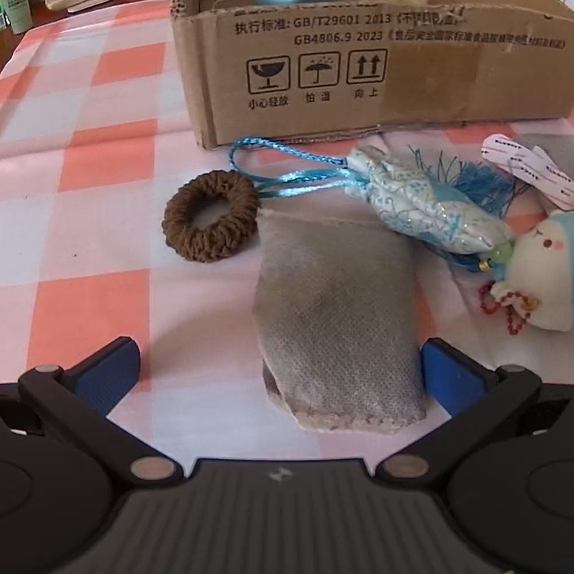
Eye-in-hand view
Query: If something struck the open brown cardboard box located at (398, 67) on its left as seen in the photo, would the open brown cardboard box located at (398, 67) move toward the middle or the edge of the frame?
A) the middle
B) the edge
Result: B)
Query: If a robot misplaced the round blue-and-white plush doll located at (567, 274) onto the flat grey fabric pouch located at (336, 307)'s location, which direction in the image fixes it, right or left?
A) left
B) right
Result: B)
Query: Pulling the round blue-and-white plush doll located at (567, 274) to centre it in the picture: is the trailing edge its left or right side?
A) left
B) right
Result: B)
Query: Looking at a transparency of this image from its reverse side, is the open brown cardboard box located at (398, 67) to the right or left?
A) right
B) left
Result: B)
